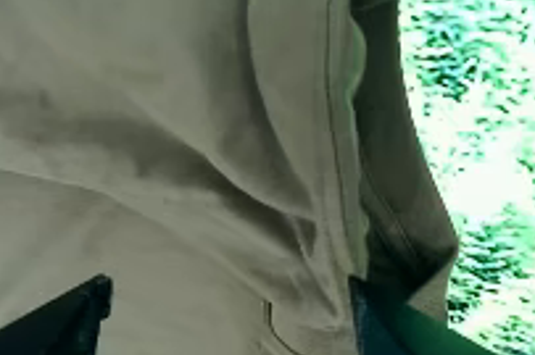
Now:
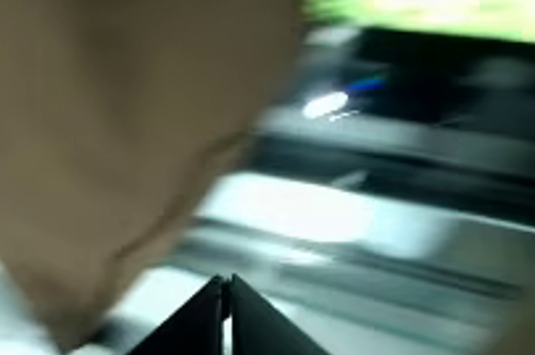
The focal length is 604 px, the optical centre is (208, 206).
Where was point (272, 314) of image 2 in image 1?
on the gripper
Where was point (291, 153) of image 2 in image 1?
out of view
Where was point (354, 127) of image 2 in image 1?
out of view
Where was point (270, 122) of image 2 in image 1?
out of view
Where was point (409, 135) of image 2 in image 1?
out of view
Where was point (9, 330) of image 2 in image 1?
out of view
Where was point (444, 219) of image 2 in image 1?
out of view
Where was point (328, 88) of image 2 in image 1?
out of view
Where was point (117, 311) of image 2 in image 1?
out of view
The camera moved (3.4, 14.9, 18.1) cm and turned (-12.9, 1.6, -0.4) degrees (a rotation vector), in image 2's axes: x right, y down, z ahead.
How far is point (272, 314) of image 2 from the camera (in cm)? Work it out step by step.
In image 1: it moves with the camera, so can't triangulate
Depth by eye ≈ 16.4 cm
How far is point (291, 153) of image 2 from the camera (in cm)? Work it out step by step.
In image 1: out of view, so can't triangulate
Depth by eye ≈ 21.4 cm
